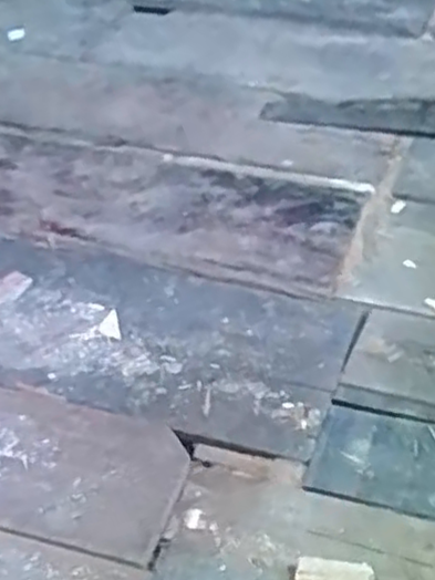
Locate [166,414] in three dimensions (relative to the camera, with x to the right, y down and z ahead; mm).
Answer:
(-48, 121, 770)

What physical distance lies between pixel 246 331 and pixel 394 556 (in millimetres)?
286

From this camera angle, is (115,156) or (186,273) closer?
(186,273)

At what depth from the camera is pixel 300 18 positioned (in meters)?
1.252

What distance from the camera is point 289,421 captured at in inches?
29.60

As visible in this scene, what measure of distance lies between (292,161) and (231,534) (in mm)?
507

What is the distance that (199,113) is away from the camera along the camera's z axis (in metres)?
1.073

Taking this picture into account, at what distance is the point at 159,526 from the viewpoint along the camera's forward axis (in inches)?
26.84

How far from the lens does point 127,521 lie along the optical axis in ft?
2.252

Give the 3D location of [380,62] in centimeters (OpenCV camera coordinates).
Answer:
(22.8, -31.3, 112.9)

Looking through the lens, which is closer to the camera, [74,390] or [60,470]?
[60,470]

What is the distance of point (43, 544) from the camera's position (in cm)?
68.3

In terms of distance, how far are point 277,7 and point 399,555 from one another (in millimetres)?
909

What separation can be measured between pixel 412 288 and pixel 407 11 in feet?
1.805

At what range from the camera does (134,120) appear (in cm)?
110.0

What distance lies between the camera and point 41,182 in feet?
3.389

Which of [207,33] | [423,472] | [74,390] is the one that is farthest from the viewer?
[207,33]

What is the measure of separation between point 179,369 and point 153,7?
0.765 m

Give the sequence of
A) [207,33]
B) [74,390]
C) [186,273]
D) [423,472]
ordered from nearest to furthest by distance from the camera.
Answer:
1. [423,472]
2. [74,390]
3. [186,273]
4. [207,33]

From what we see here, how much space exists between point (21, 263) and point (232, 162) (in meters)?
0.282

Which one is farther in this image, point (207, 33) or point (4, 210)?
point (207, 33)

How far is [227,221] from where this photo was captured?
36.96 inches

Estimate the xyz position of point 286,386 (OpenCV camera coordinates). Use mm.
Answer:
(68, 96, 780)
